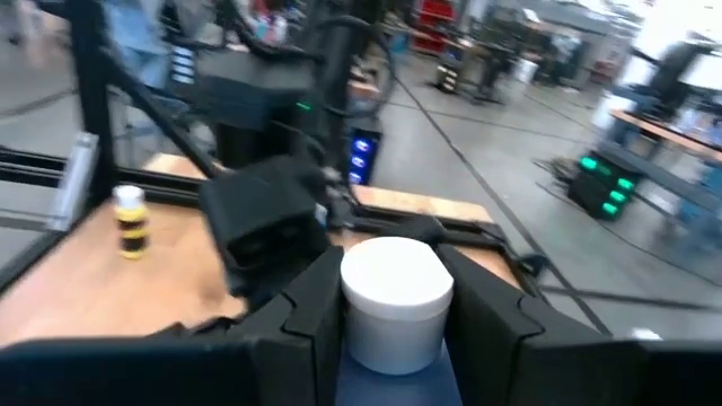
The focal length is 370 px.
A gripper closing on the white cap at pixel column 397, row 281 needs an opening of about 2.6 cm.
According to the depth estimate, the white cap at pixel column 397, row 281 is 8.5 cm from the camera.
